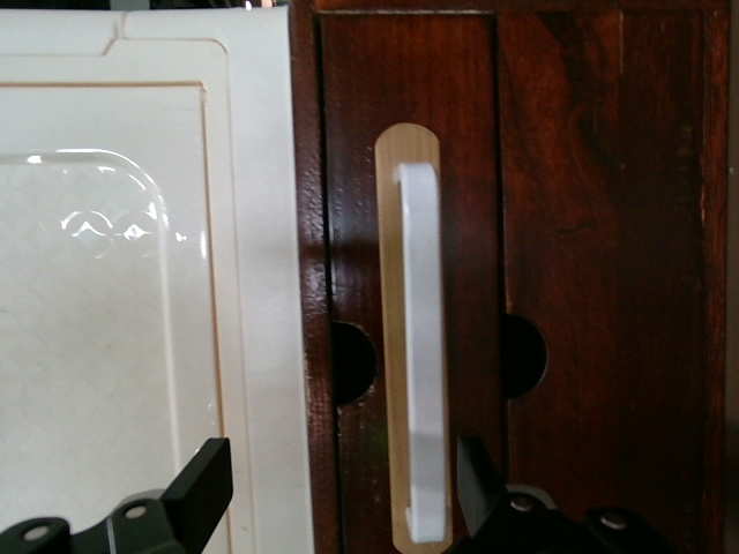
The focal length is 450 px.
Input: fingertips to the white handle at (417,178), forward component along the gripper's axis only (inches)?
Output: 1.0 inches
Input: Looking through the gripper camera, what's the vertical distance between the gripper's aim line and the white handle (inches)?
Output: 3.5 inches up
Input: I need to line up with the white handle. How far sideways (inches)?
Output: 1.2 inches right
